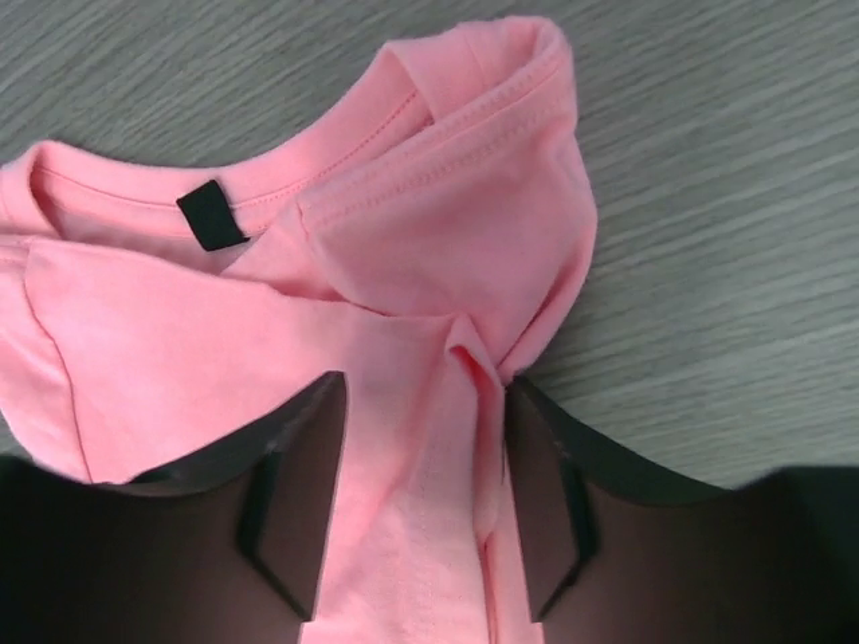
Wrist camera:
the small dark neck label at (x=207, y=211) offset left or right of the jaws (millimetres; use signs: + is right) = -68
fingertip plane to the small dark neck label at (x=207, y=211) (millimetres) = 50
forward distance from the gripper tips along the tool axis to the pink t-shirt at (x=422, y=227) (millimetres) = 28
